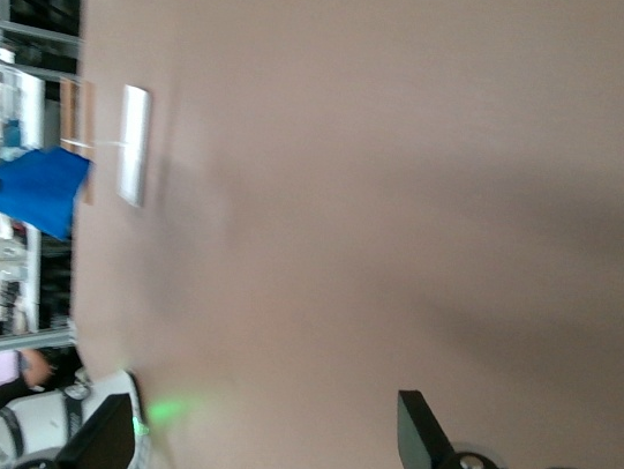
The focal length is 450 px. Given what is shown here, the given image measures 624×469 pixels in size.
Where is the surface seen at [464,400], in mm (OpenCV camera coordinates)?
(119, 129, 351)

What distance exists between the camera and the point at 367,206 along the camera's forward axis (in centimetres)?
42.9

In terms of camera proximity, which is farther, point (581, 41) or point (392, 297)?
point (392, 297)

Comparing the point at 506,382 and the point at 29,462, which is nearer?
the point at 29,462

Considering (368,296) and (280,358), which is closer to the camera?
(368,296)

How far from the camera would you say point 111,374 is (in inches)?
44.74

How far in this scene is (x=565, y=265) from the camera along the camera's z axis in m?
0.294

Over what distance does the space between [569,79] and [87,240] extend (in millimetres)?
1339

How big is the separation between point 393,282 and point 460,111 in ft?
0.508

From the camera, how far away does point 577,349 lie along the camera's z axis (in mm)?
289

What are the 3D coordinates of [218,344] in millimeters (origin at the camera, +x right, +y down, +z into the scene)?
(-141, 167, 668)

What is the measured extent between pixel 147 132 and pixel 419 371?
0.749 m

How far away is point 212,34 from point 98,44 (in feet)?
2.370

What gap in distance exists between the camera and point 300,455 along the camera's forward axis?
51.4cm

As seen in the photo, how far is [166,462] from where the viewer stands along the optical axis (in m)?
0.843

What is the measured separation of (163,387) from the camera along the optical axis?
85.0 centimetres

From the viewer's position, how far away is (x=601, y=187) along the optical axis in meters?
0.278
